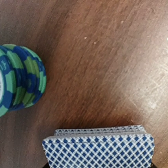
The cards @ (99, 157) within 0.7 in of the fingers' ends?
nope

